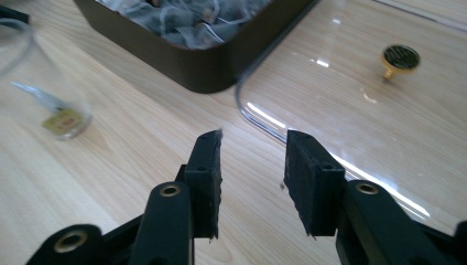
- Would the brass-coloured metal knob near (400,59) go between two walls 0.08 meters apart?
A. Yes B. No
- A
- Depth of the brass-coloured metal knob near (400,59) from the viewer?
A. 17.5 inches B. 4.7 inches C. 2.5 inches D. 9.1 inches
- D
